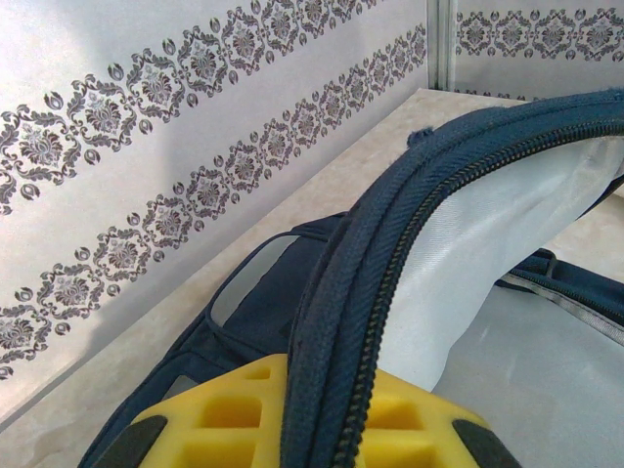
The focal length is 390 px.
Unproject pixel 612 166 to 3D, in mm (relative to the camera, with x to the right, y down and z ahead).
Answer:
(103, -23, 132)

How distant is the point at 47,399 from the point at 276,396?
422 mm

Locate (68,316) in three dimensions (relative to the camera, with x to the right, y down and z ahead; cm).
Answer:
(-24.9, 8.4, 38.5)

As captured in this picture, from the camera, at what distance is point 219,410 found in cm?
7.2

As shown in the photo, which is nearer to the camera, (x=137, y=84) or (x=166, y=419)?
(x=166, y=419)

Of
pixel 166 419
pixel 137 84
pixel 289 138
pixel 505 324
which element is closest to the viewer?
pixel 166 419

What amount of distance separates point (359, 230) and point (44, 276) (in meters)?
0.388

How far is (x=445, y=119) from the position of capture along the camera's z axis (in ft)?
2.008

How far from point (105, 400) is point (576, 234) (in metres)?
0.497

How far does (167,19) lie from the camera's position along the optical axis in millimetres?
367

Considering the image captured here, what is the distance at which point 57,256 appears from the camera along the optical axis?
360 millimetres

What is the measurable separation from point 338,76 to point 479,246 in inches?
19.47

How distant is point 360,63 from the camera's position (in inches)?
23.15

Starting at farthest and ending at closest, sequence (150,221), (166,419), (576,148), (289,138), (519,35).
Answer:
(519,35), (289,138), (150,221), (576,148), (166,419)

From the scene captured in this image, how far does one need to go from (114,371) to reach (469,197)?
39.7cm

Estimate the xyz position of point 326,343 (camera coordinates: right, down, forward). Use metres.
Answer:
(0.002, 0.018, 0.065)

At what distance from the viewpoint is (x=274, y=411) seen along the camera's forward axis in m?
0.066

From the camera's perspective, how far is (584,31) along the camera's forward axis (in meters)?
0.565

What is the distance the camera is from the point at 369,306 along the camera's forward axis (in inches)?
2.65

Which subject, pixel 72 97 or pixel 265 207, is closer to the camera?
pixel 72 97

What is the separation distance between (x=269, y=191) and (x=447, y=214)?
439 millimetres

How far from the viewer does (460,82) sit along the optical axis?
0.734 metres

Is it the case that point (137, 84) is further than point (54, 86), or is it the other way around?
point (137, 84)
